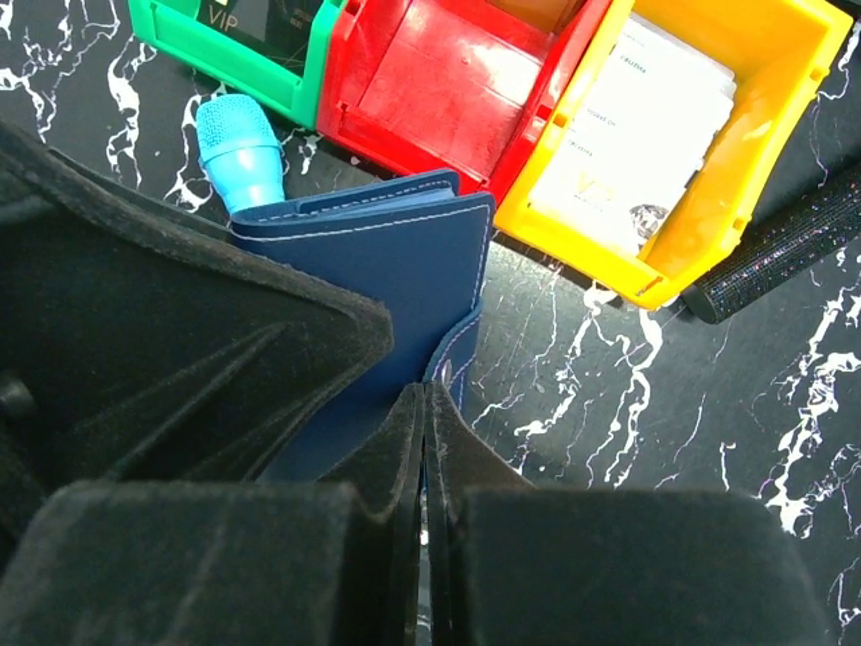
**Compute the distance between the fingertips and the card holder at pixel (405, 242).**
Estimated at 4.5 cm.

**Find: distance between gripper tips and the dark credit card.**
30.0 cm from the fingertips.

